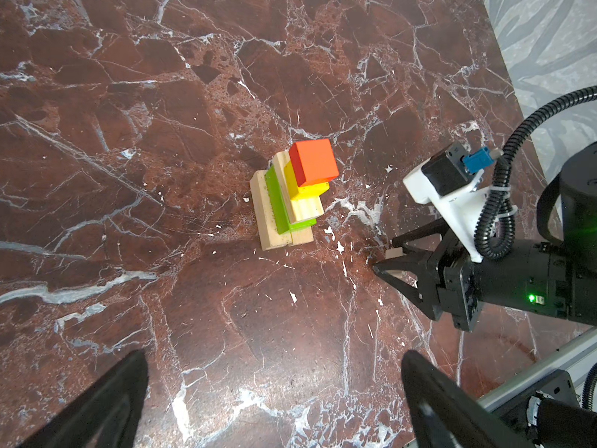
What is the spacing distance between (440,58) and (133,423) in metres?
0.626

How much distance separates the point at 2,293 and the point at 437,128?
573 millimetres

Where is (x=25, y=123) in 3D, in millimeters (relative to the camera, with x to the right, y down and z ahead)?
(-246, -85, 203)

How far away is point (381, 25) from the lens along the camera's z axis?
17.31 inches

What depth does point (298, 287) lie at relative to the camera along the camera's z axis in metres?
0.283

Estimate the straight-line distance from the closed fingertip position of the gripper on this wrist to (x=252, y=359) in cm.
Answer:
17.5

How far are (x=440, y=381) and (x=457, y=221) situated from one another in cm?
18.5

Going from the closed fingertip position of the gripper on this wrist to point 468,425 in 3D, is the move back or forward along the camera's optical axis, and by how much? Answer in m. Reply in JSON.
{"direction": "back", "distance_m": 0.027}

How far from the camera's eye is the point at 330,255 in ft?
1.012

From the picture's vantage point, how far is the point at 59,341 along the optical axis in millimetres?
186

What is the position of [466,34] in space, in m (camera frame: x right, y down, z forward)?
(0.341, -0.363, 0.546)

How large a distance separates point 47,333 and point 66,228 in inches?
3.20

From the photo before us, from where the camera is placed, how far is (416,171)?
24.0 centimetres

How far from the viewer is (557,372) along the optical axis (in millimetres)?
423

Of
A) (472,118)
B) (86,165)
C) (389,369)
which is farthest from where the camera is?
(472,118)

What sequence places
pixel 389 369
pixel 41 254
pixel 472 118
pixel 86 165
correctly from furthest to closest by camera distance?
pixel 472 118 → pixel 389 369 → pixel 86 165 → pixel 41 254

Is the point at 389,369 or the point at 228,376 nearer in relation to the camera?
the point at 228,376

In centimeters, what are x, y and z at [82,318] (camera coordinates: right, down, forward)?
(-18.3, 7.5, 19.6)

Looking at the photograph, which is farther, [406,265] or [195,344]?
[406,265]

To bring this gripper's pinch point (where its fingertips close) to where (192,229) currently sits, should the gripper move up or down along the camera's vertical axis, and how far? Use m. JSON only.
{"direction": "up", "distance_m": 0.045}

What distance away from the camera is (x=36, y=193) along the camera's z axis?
0.646ft

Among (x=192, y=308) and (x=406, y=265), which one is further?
(x=406, y=265)

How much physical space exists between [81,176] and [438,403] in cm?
29.1

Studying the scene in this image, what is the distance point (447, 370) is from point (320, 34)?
473 mm

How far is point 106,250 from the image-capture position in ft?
0.694

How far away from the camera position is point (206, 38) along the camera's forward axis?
0.295m

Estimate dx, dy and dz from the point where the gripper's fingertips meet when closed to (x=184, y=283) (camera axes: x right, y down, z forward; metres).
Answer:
(-0.102, 0.004, 0.140)
